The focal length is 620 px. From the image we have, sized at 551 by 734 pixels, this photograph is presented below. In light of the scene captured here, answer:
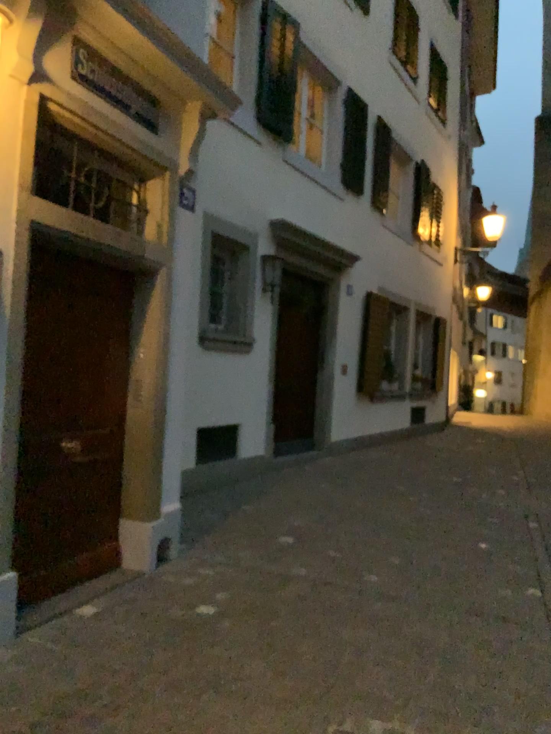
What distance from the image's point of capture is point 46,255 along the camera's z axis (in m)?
3.03

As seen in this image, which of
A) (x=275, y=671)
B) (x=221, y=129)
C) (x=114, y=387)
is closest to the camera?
(x=275, y=671)

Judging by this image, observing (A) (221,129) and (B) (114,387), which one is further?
(A) (221,129)

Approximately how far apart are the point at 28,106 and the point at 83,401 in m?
1.54

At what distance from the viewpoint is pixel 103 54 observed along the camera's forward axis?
10.3 ft

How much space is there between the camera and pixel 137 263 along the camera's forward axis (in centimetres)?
371

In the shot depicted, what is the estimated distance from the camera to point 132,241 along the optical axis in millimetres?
3523

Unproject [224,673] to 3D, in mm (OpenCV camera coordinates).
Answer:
(-213, 1328, 2600)

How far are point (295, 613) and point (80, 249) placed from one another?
221 centimetres

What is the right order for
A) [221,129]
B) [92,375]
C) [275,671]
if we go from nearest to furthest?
[275,671] < [92,375] < [221,129]

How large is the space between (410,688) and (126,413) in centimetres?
218

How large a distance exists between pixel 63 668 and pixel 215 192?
11.6 feet

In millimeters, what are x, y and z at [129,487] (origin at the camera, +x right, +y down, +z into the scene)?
(-888, 786, 3770)

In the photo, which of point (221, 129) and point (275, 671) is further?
point (221, 129)

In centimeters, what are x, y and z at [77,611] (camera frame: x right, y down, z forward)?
(-99, 127, 311)

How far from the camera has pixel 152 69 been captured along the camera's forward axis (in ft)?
11.2

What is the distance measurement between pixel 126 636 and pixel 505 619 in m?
2.03

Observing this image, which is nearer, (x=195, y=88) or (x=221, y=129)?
(x=195, y=88)

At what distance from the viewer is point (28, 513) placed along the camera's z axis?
2.97 m

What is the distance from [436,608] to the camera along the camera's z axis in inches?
137

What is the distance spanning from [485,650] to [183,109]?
11.3 ft

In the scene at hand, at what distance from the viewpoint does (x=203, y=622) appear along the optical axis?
3.07 m

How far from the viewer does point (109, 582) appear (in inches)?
139
